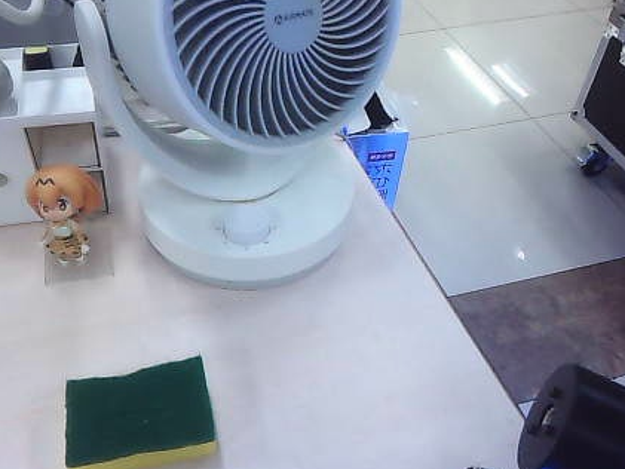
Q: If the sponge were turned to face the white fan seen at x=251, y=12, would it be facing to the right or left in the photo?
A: Right.
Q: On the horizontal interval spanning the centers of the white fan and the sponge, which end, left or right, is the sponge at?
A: Left.
